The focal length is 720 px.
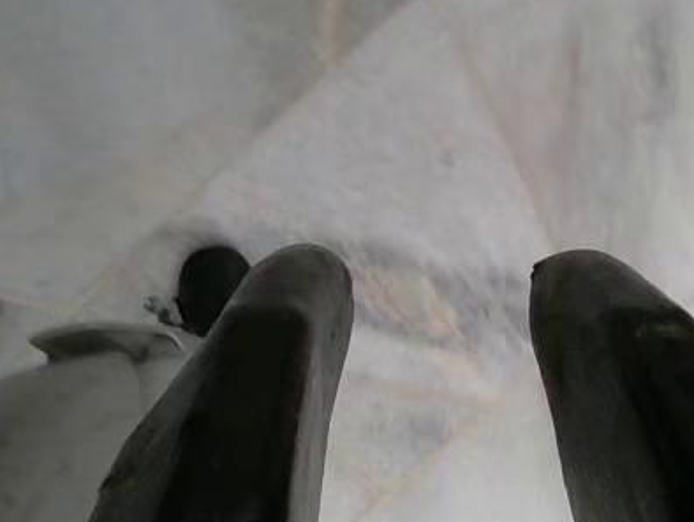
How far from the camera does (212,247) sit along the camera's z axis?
2.100ft

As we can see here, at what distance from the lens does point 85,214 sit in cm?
63.9

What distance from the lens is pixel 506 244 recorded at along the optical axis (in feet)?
2.119

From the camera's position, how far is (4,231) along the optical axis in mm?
640

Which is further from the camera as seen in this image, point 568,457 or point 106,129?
point 106,129

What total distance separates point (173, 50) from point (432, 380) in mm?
375

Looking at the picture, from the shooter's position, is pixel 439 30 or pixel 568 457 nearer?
pixel 568 457

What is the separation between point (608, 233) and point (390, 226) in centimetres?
20.5

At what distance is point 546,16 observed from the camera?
0.632m

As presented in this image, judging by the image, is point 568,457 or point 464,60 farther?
point 464,60

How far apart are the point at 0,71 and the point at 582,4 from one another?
1.718 feet

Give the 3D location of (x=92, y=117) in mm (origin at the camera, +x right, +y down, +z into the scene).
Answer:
(-223, -127, 634)

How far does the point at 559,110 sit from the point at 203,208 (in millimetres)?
335

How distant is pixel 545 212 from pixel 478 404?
0.614 feet

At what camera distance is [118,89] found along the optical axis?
2.075 feet

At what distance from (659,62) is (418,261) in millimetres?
293

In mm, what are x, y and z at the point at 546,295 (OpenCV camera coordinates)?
(26, 4, 92)

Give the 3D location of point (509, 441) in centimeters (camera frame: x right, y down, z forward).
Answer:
(15.1, 16.6, 65.6)

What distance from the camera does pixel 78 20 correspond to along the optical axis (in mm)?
629

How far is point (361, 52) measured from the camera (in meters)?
0.631

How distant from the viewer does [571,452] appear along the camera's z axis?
79 millimetres
